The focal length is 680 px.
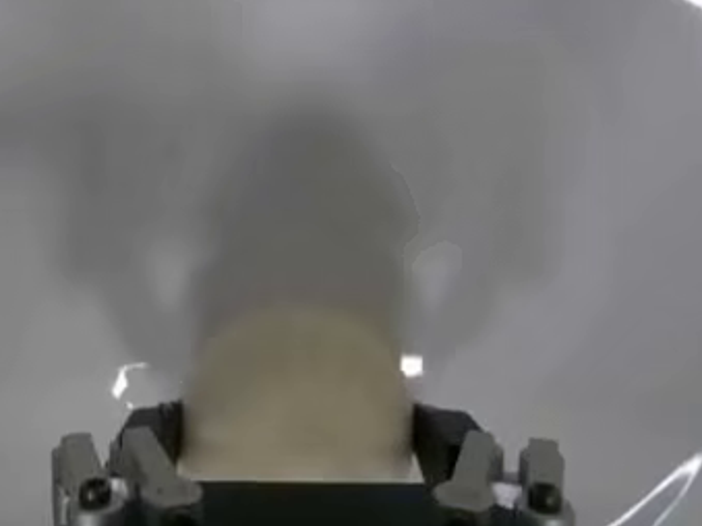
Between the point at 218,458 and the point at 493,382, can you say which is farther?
the point at 493,382

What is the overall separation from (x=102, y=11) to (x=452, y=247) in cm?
14.8

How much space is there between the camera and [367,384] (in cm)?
22.3

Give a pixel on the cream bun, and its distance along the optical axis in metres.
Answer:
(295, 382), 0.219 metres

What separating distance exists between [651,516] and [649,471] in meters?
0.018

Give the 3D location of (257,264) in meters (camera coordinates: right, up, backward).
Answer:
(-0.034, 0.000, -0.242)

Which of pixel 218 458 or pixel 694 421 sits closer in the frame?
pixel 218 458

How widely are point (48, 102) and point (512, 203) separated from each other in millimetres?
168

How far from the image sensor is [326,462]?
21.3 cm

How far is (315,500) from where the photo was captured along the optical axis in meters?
0.160

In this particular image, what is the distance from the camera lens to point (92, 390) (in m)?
0.233

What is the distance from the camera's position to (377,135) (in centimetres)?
24.5

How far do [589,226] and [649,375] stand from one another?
0.198ft

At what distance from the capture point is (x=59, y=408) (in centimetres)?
23.1

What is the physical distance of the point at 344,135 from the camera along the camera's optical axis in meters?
0.243

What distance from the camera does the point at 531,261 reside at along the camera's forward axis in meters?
0.257

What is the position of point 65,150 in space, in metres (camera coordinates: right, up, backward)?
(-0.099, 0.039, -0.224)

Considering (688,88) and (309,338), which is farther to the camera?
(688,88)
